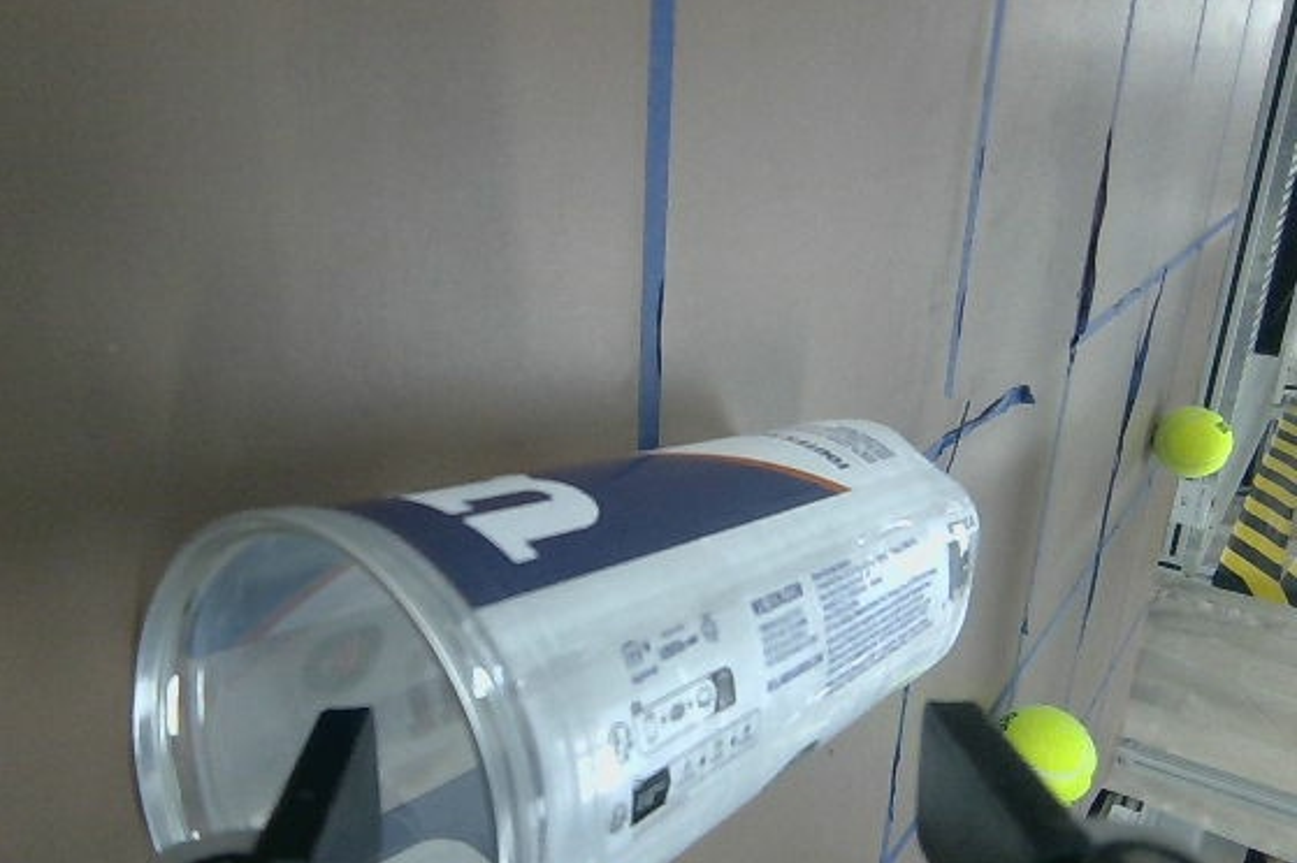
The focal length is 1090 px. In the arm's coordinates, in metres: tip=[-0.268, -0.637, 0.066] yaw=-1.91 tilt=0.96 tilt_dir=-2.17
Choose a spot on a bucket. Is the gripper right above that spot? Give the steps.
Bucket: pixel (741, 636)
Spot straight below the gripper: (651, 733)
Gap right in the picture: about 0.028 m
Gap up in the picture: about 0.001 m
Picture right, in the arm's axes = (cos(yaw), sin(yaw)) = (cos(-1.91), sin(-1.91)) = (-0.333, -0.943)
Picture up, in the arm's axes = (-sin(yaw), cos(yaw)) = (0.943, -0.333)
Move = gap right * picture right + gap up * picture up = 0.028 * (-0.333, -0.943) + 0.001 * (0.943, -0.333) = (-0.008, -0.027) m
Goal = tip + move = (-0.268, -0.637) + (-0.008, -0.027) = (-0.276, -0.664) m
Length of the move = sqrt((-0.008)^2 + (-0.027)^2) = 0.028 m
Lined up (within 0.02 m)? 0.028 >= 0.02, so no
